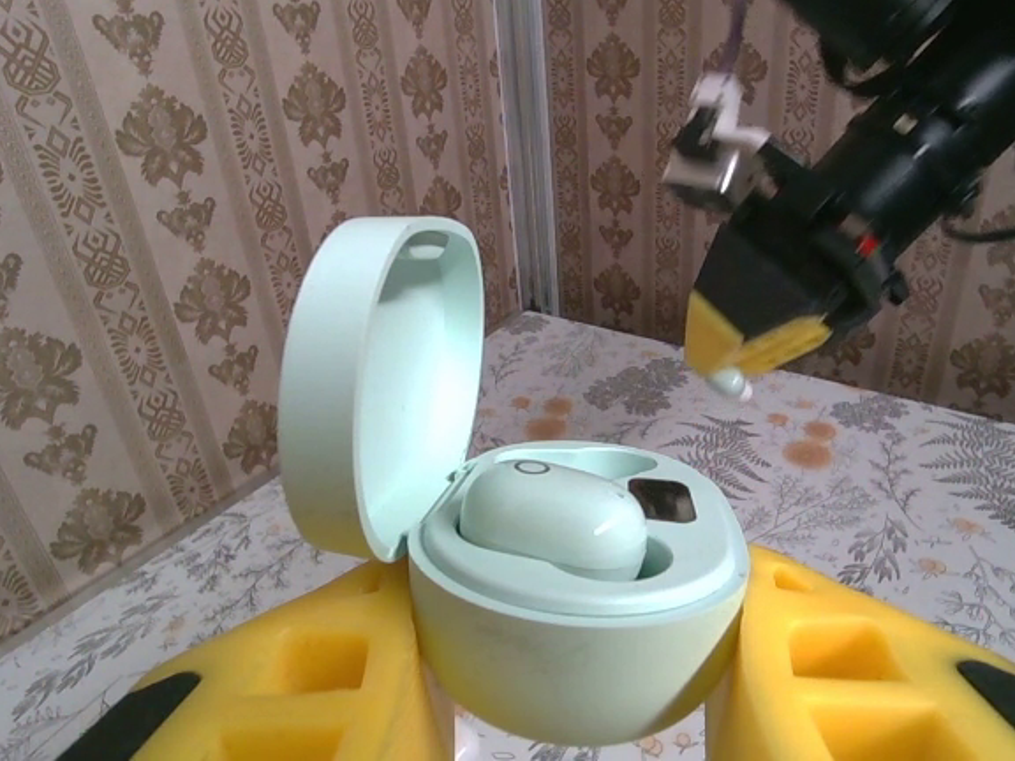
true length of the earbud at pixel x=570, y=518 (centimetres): 2
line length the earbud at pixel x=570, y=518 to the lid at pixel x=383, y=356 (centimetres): 4
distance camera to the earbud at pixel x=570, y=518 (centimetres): 7
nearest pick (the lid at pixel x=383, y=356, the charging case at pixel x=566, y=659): charging case
